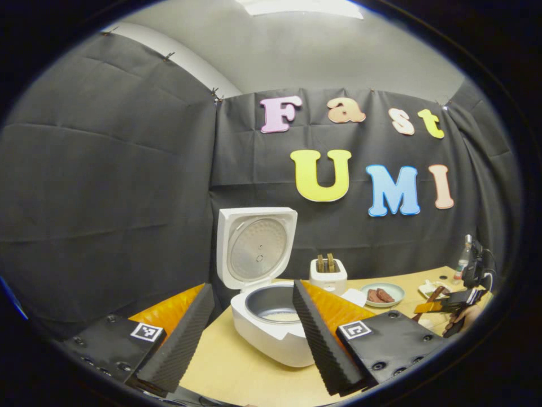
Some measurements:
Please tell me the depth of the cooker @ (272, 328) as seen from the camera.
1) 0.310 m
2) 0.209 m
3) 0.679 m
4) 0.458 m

1

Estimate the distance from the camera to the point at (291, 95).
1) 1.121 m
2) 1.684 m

1

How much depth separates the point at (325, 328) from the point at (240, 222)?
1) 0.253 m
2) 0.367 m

2

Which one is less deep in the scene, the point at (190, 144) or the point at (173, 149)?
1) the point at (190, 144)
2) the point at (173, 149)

2

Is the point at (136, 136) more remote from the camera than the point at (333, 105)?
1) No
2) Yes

1

